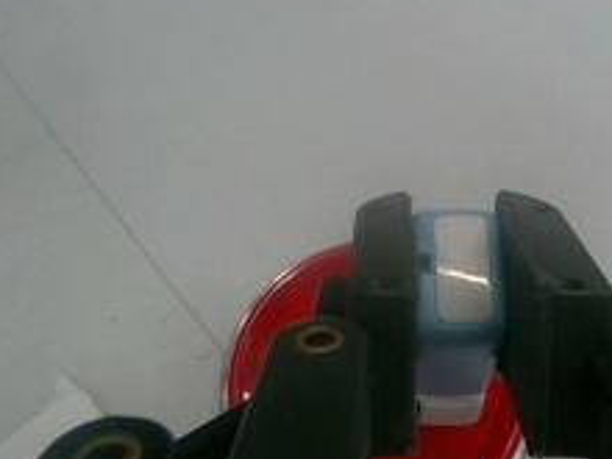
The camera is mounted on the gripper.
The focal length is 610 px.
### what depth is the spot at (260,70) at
Roughly 9.5 inches

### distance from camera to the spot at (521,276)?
Roughly 3.1 inches

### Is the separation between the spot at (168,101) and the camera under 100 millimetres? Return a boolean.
False

